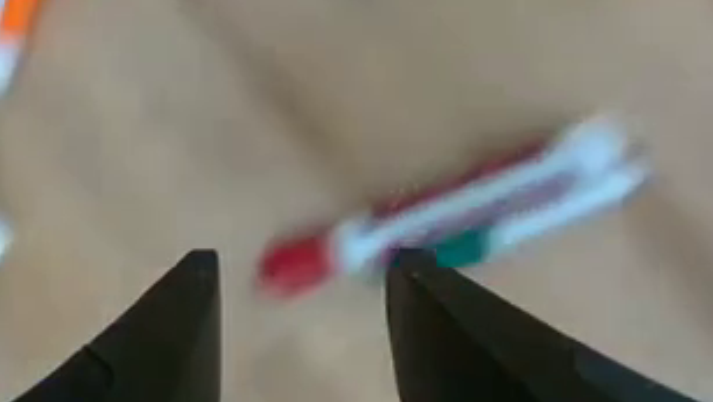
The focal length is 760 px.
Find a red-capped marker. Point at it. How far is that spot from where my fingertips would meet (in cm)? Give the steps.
Where the fingertips would meet: pixel (321, 292), depth ≈ 10.9 cm
Red-capped marker: pixel (461, 212), depth ≈ 25.6 cm
Ahead = object depth - fingertip depth = 25.6 - 10.9 = 14.7 cm
Right of the fingertips ≈ 6.1 cm
Down from the fingertips ≈ -0.2 cm
Distance = √(ahead² + right² + down²) = √(14.7² + 6.1² + (-0.2)²) = 15.9 cm
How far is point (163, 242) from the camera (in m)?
0.270
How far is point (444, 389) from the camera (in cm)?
9.0
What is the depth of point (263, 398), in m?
0.273
